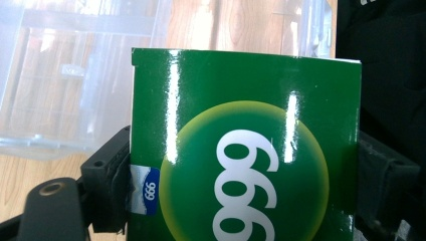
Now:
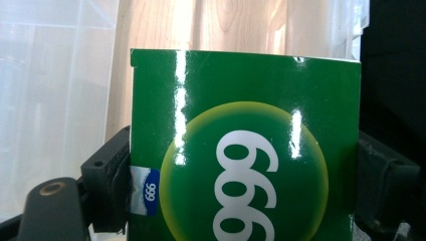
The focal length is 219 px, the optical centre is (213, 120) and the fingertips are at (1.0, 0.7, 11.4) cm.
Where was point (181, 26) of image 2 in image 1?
[202, 39]
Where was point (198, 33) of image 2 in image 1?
[214, 45]
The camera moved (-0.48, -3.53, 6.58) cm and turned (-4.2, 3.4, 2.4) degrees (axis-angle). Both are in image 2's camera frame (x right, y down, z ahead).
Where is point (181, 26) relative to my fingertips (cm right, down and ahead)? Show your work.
Match in image 1: (202, 39)
Lens distortion: small
With the camera's turn undone = (202, 39) rotated by (4.2, -3.4, -2.4) degrees = (185, 21)
Disparity in y = 21 − 26 = -5 px, too small to triangulate
Depth ≈ 22.2 cm
Right of the camera = (x − centre x) × depth / focal length = (181 − 213) × 22.2 / 219 = -3.2 cm
Down from the camera = (y − centre y) × depth / focal length = (26 − 120) × 22.2 / 219 = -9.5 cm
Offset = (right, down, depth) − fingertips = (-3.2, -9.5, 22.2) − (1.0, 0.7, 11.4) = (-4.2, -10.2, 10.8) cm
Is that point where the fingertips would close? no
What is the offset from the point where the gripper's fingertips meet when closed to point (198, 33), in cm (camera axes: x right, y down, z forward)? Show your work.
Match in image 1: (214, 45)
Lens distortion: small
With the camera's turn undone = (214, 45) rotated by (4.2, -3.4, -2.4) degrees = (197, 27)
Disparity in y = 27 − 33 = -6 px, too small to triangulate
Depth ≈ 22.1 cm
Right of the camera = (x − centre x) × depth / focal length = (198 − 213) × 22.1 / 219 = -1.5 cm
Down from the camera = (y − centre y) × depth / focal length = (33 − 120) × 22.1 / 219 = -8.8 cm
Offset = (right, down, depth) − fingertips = (-1.5, -8.8, 22.1) − (1.0, 0.7, 11.4) = (-2.5, -9.5, 10.7) cm
Is that point where the fingertips would close? no
